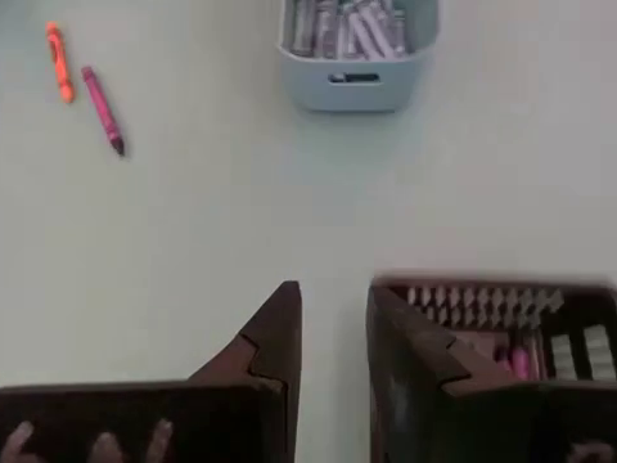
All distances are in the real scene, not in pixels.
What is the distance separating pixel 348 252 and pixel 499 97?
0.16 m

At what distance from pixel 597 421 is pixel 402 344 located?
0.136 ft

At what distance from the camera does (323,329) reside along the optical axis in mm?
244

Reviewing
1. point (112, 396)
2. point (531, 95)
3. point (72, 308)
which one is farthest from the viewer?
point (531, 95)

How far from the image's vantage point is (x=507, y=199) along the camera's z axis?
0.27 metres

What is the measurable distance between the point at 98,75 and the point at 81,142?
0.207 ft

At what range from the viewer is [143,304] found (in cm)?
25.4

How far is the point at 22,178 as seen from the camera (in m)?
0.29

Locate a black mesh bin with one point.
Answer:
(523, 315)

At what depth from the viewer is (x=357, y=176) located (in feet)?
0.92

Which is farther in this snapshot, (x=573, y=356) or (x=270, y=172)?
(x=270, y=172)

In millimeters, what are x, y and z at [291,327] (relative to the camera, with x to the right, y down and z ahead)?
(-3, 19, 81)

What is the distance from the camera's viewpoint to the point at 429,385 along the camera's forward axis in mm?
68

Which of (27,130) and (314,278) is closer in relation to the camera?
(314,278)

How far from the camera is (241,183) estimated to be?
28.3 cm

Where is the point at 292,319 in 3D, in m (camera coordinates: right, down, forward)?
(-0.003, 0.018, 0.085)

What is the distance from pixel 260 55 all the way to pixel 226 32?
0.127ft

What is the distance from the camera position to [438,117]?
29.4 centimetres
